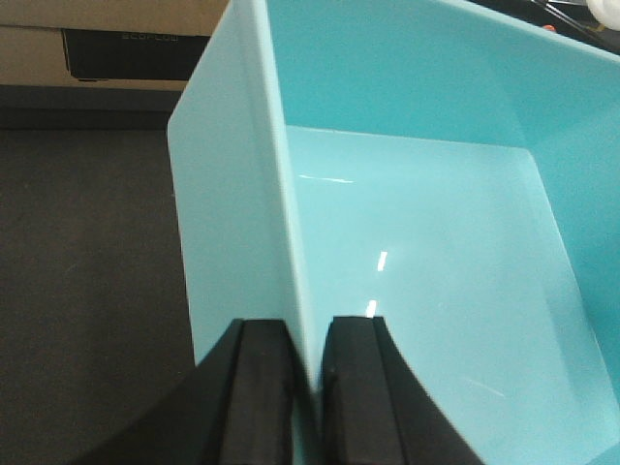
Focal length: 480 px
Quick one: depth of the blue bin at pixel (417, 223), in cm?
25 cm
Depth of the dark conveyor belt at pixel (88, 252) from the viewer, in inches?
24 in
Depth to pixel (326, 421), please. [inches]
3 in
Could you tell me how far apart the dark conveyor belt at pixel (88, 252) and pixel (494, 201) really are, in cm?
49 cm
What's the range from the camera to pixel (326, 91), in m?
0.21 m
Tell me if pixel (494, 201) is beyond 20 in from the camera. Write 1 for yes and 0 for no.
0
